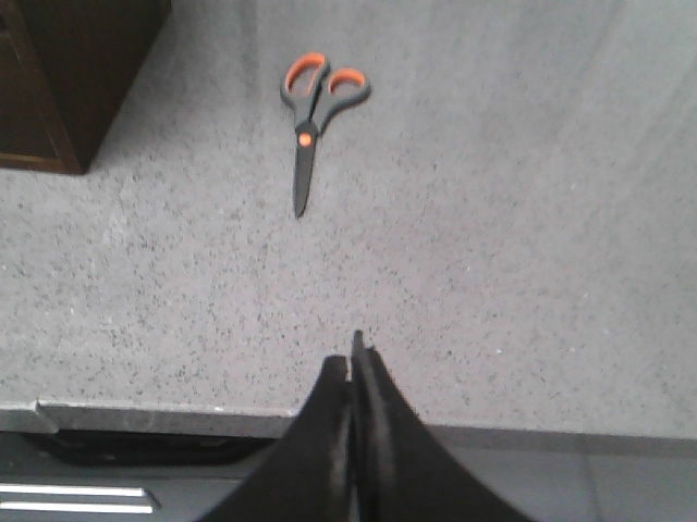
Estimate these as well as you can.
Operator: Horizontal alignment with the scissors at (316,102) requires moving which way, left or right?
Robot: left
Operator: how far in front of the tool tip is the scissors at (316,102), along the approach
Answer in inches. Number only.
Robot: 15.2
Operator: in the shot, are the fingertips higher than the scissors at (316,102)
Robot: no
